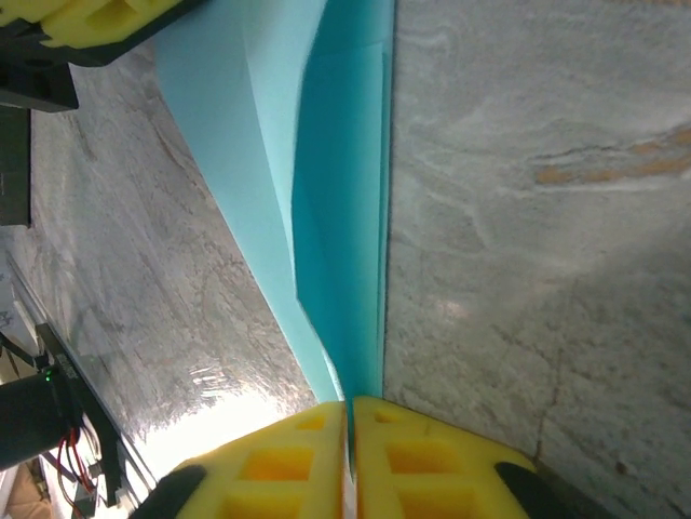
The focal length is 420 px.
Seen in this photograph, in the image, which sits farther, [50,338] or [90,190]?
[50,338]

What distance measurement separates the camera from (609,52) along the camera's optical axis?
5.1cm

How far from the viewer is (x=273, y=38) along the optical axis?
9.2 centimetres

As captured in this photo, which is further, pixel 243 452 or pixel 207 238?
pixel 207 238

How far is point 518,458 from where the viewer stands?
6.6 centimetres

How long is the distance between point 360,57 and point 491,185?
0.04 m

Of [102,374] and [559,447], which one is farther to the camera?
[102,374]

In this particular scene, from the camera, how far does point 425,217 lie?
74mm

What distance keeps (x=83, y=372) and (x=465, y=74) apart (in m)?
0.36

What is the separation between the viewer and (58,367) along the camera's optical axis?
351 millimetres

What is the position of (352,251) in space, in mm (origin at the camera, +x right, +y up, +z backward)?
(1, 2, -88)

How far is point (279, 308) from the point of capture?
11.3 centimetres

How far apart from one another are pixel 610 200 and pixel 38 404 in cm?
40.0

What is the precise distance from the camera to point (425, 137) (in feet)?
0.23

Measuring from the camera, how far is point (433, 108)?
6.9cm

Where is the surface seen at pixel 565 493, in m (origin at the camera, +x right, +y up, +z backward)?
(0.034, -0.036, -0.065)

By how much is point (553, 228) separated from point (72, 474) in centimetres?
40.6

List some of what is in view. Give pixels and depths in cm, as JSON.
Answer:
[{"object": "paper", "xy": [339, 195], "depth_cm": 8.7}]
